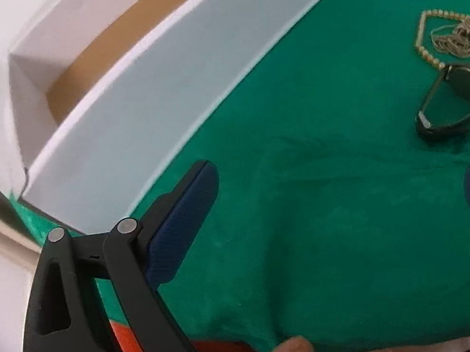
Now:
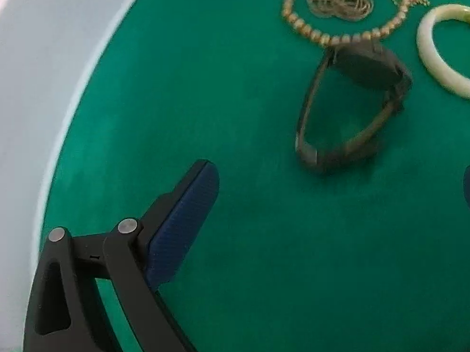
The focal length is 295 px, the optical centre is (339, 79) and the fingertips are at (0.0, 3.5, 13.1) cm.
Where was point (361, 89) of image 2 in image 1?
[461, 99]
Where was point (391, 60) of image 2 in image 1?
out of view
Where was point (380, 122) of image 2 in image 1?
out of view
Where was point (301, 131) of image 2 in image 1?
[423, 109]
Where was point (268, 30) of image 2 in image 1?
[403, 55]
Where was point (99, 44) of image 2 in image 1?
[264, 47]
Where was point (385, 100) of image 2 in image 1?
out of view
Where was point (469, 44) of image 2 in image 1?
out of view
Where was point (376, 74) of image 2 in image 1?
out of view
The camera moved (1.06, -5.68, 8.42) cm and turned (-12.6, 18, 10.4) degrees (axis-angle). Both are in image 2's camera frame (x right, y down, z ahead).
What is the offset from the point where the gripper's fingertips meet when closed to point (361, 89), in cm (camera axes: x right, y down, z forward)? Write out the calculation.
In image 1: (461, 99)
Lens distortion: small
Without the rotation = (461, 99) rotated by (12.6, -18, -10.4) degrees = (359, 21)
Shift in y = 21 − 89 = -68 px
Pixels from centre = 21 − 79 = -58 px
Depth = (focal length × move down − pixels from centre × move ahead) / shift = (295 × (-5.68) − (-58) × 8.42) / (-68) = (-1675.6 − (-488.36)) / (-68) = -1187.24 / (-68) = 17.5 cm
Right of the camera = (x − centre x) × depth / focal length = (361 − 339) × 17.5 / 295 = 1.3 cm
Down from the camera = (y − centre y) × depth / focal length = (89 − 79) × 17.5 / 295 = 0.6 cm
From the fingertips = (right, down, depth) − fingertips = (1.3, 0.6, 17.5) − (0.0, 3.5, 13.1) = (1.3, -2.9, 4.4) cm
Between the fingers? no
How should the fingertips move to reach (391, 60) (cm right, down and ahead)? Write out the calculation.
In image 1: out of view, so can't triangulate
Estimated depth ≈ 15.6 cm
Right of the camera = (x − centre x) × depth / focal length = (391 − 339) × 15.6 / 295 = 2.7 cm
Down from the camera = (y − centre y) × depth / focal length = (60 − 79) × 15.6 / 295 = -1.0 cm
From the fingertips = (right, down, depth) − fingertips = (2.7, -1.0, 15.6) − (0.0, 3.5, 13.1) = (2.7, -4.5, 2.5) cm
Between the fingers? no
